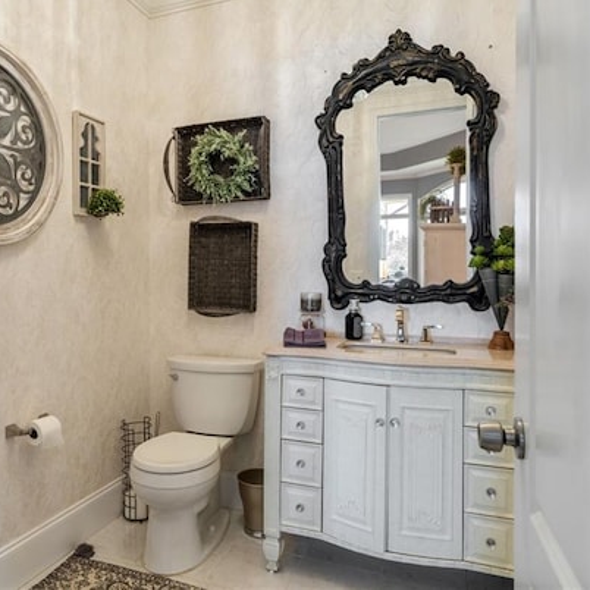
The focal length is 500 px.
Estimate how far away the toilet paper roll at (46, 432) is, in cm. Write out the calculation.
Edge pixels: (29, 437), (63, 437)
True size ≈ 13.6 cm
Apparent size = 63 - 29 = 34 px
Distance = focal length × true size / apparent size = 500 × 13.6 / 34 = 200.0 cm
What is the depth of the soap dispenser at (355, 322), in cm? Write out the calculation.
Edge pixels: (354, 298), (354, 340)
True size ≈ 19.9 cm
Apparent size = 340 - 298 = 42 px
Distance = focal length × true size / apparent size = 500 × 19.9 / 42 = 236.9 cm
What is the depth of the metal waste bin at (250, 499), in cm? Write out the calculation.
Edge pixels: (251, 468), (250, 536)
True size ≈ 32.7 cm
Apparent size = √((251 - 250)² + (536 - 468)²) = 68 px
Distance = focal length × true size / apparent size = 500 × 32.7 / 68 = 240.4 cm
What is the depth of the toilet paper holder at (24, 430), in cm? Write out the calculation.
Edge pixels: (4, 430), (49, 415)
True size ≈ 18.5 cm
Apparent size = √((49 - 4)² + (430 - 415)²) = 47 px
Distance = focal length × true size / apparent size = 500 × 18.5 / 47 = 196.8 cm
